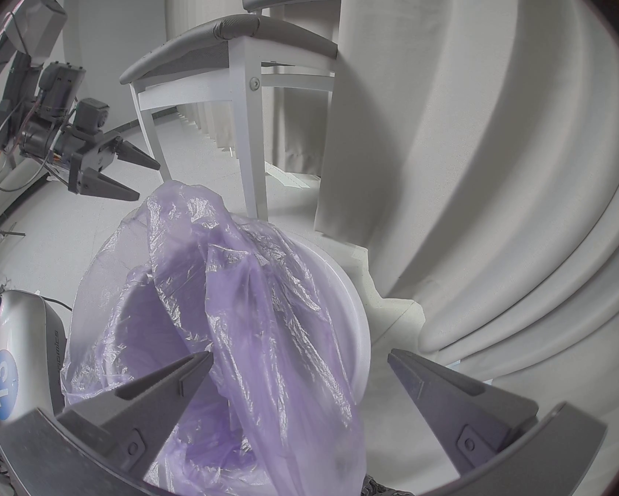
From this vantage point, how far off is pixel (214, 123)? Approx. 83.2cm.
Depth estimate for pixel (425, 269), please. Approx. 31.7cm.
Compare the depth of pixel (431, 152) and pixel (347, 143); which is closer to the camera? Pixel (431, 152).
Depth reading at pixel (463, 182)? Approx. 18.8cm.
Measure pixel (214, 123) to pixel (425, 269), straight line. Approx. 111.4cm.
